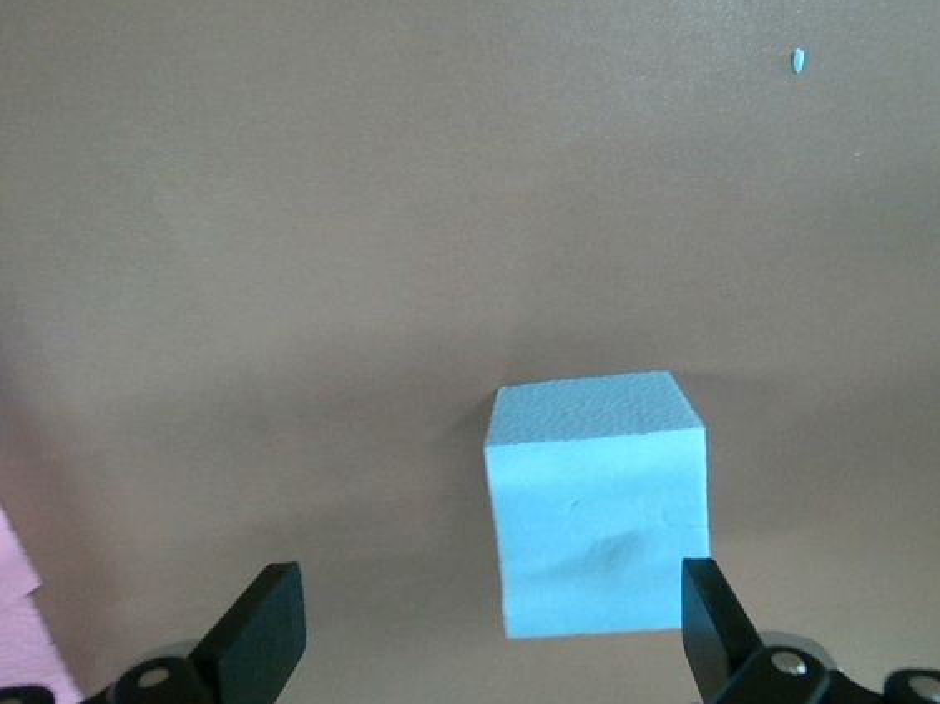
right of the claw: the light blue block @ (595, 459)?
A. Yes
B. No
A

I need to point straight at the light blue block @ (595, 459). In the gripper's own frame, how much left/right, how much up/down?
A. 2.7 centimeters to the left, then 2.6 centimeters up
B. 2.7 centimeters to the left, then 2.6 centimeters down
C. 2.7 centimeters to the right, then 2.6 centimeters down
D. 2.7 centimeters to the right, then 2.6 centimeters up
D

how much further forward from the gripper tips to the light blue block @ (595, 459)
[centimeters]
1.2 centimeters.

